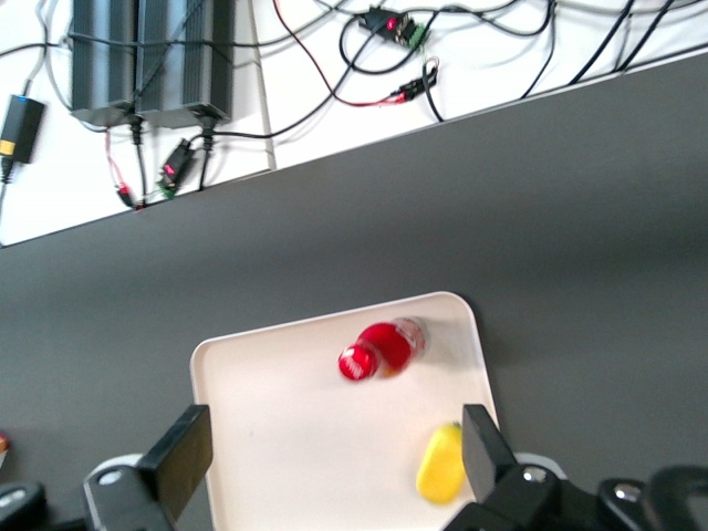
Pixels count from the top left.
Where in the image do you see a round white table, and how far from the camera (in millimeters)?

I don't see a round white table.

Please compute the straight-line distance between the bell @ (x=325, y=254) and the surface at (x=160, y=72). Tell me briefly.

This photo doesn't show any bell.

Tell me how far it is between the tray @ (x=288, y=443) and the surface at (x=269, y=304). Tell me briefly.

The distance from the tray @ (x=288, y=443) to the surface at (x=269, y=304) is 170 millimetres.

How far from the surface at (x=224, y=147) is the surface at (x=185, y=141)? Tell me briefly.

The Euclidean distance from the surface at (x=185, y=141) to the surface at (x=224, y=147) measures 55 millimetres.

